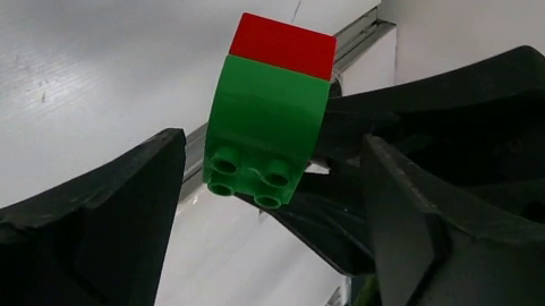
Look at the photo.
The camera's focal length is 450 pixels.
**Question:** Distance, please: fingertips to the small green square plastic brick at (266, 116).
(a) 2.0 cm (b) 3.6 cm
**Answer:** (a) 2.0 cm

